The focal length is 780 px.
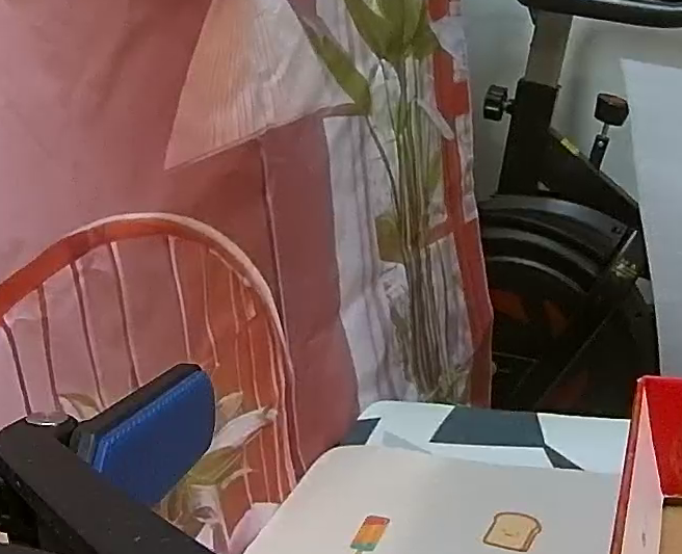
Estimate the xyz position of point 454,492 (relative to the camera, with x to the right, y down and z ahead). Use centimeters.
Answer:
(9.5, 19.0, 66.0)

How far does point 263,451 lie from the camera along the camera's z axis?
0.65 meters

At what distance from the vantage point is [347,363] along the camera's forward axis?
0.77 meters

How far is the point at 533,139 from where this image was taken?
1113mm

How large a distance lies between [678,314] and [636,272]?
0.11 m

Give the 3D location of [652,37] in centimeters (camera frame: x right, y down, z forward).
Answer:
(53.2, -40.9, 121.9)

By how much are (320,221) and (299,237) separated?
0.04 m

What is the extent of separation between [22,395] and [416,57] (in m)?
0.62

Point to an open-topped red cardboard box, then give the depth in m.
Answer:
(680, 439), 0.553 m

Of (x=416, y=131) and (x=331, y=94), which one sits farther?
(x=416, y=131)

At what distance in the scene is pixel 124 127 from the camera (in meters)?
0.46

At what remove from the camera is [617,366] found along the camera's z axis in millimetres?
1162

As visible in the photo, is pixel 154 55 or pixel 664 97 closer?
pixel 154 55

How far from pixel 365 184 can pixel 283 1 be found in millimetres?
227

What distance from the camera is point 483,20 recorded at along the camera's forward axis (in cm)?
127.3

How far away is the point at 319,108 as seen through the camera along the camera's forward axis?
26.81 inches

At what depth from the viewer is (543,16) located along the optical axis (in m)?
1.04

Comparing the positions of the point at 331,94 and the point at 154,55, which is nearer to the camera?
the point at 154,55
